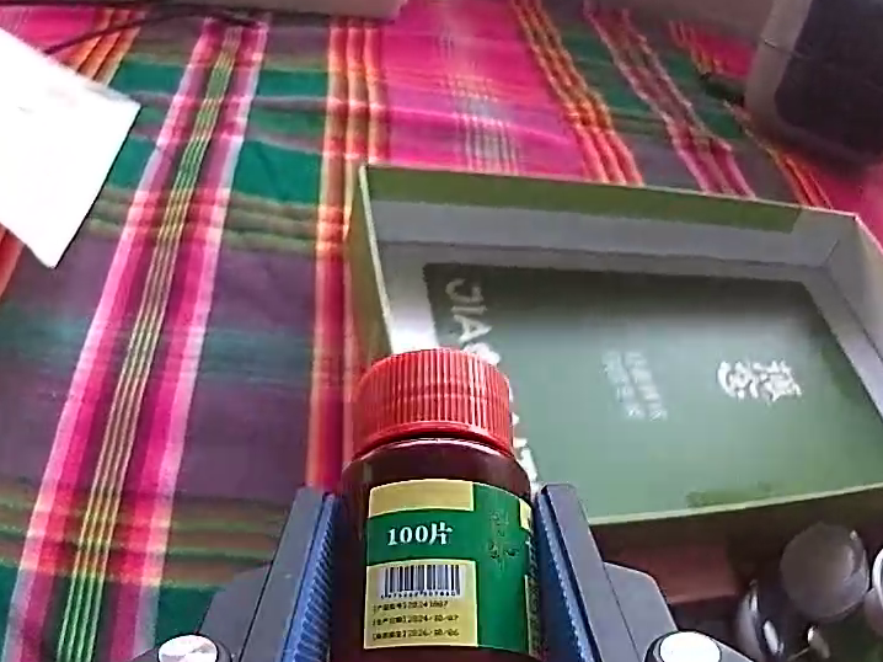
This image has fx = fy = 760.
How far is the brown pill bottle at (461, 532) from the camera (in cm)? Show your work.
Physical size ≈ 2.7 cm
Edges: (346, 532), (530, 532)
Apparent size = 530 - 346 = 184 px
Distance = focal length * physical size / apparent size = 760 * 2.7 / 184 = 11.2 cm
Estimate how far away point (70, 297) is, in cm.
24.2
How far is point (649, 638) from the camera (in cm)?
8.0
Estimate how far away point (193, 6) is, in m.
0.425
